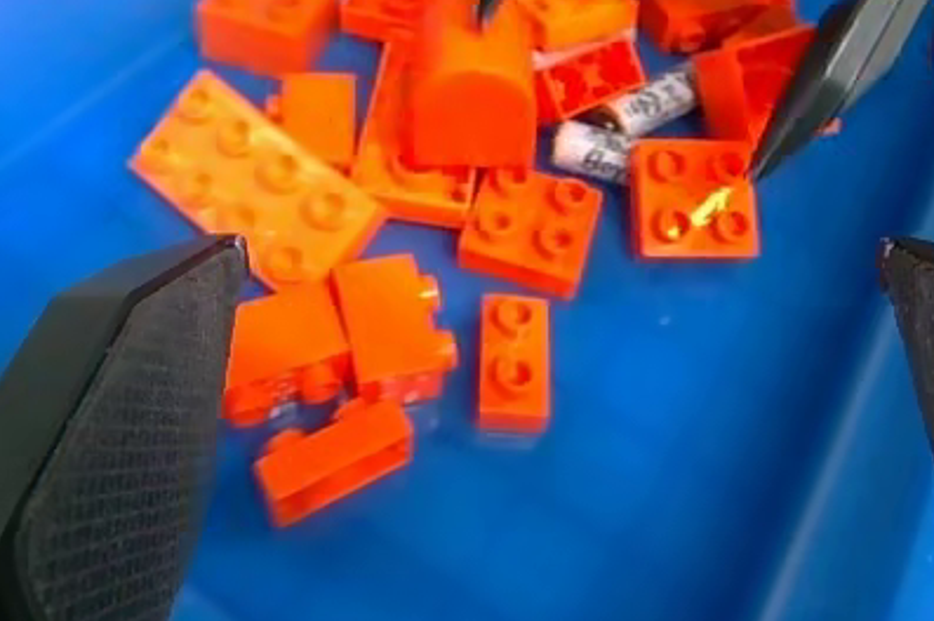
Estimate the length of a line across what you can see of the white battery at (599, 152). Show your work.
Real span ≈ 2.0 cm
Edge pixels: (553, 142), (626, 159)
Apparent span = √((626 − 553)² + (159 − 142)²) = 75 px
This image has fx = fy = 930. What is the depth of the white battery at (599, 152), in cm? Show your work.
Distance from the camera = focal length × real span ÷ apparent span = 930 × 2.0 ÷ 75 = 24.8 cm
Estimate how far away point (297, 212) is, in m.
0.212
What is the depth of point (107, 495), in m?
0.067
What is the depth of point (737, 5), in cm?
28.2
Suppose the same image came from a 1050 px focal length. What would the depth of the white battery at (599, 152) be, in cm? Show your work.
Distance from the camera = focal length × real span ÷ apparent span = 1050 × 2.0 ÷ 75 = 28.0 cm
